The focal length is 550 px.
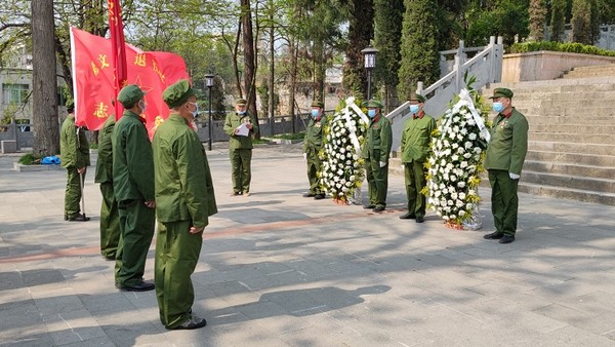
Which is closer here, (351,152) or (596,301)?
(596,301)

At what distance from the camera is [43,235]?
7.53 m

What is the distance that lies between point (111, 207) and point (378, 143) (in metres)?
4.57

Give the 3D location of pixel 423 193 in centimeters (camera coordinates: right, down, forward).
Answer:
(171, 29, 809)

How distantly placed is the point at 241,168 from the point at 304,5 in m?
11.9

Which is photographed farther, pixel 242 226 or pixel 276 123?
pixel 276 123

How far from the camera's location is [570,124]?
1259cm

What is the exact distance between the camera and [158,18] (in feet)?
77.8

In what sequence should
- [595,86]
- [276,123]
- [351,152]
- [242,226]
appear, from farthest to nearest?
[276,123] → [595,86] → [351,152] → [242,226]

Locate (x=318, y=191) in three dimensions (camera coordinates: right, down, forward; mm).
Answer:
(206, 344, 10539)

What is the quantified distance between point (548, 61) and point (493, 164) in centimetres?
1284

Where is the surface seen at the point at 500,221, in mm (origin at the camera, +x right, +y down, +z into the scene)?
(2502, 617, 7121)

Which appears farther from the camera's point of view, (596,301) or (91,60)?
(91,60)

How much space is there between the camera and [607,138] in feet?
37.3

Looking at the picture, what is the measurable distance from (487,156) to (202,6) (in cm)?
1988

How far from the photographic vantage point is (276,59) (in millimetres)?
43875

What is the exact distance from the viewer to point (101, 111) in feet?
22.9

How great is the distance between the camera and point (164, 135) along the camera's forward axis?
13.4 ft

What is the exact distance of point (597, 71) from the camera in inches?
696

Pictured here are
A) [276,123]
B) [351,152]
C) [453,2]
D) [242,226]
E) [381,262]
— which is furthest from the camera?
[276,123]

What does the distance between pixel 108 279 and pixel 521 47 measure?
1660 centimetres

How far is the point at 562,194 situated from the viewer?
10.4 metres

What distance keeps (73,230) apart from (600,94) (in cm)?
1161
